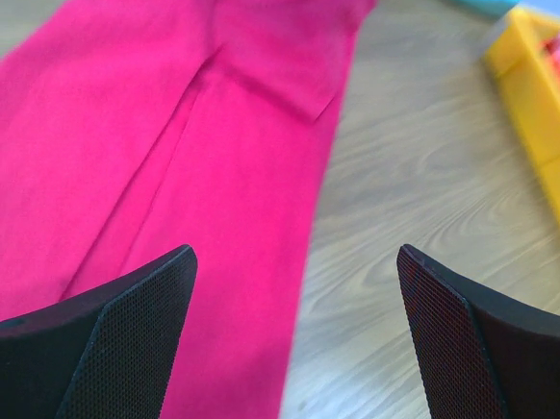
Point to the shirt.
x=165, y=145
